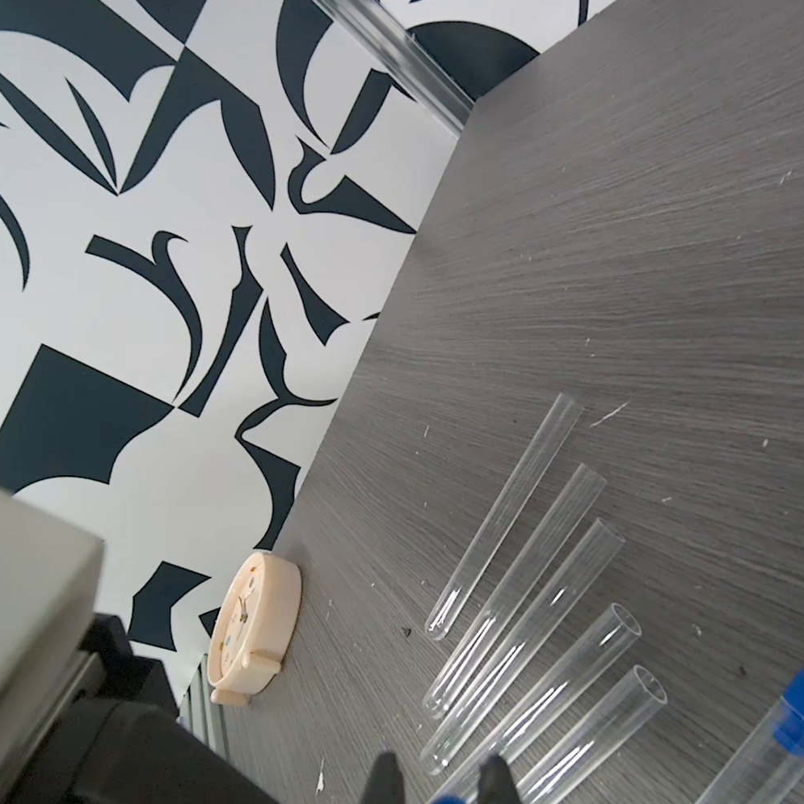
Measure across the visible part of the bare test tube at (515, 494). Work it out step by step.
Real size ≈ 16.0 cm
Edges: (430, 637), (573, 398)
Size in pixels = sqrt((573 - 430)^2 + (637 - 398)^2) = 279 px
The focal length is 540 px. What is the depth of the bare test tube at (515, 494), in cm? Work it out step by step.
Depth = focal length * real size / size in pixels = 540 * 16.0 / 279 = 31.0 cm
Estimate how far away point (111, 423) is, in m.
0.600
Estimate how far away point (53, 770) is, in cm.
10.9
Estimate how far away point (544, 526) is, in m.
0.287
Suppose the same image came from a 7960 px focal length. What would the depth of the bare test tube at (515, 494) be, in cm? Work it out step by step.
Depth = focal length * real size / size in pixels = 7960 * 16.0 / 279 = 456.5 cm
